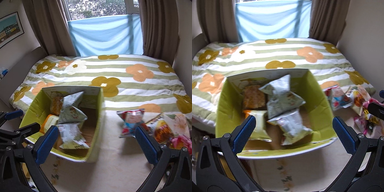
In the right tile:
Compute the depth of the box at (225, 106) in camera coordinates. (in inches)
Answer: 9.4
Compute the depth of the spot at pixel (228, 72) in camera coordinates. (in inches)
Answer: 26.3
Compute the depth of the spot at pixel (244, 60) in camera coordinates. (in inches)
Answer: 29.8
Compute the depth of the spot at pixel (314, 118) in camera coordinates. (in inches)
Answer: 11.7
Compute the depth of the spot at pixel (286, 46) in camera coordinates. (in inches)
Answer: 35.3
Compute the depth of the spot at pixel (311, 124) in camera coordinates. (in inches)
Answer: 12.3
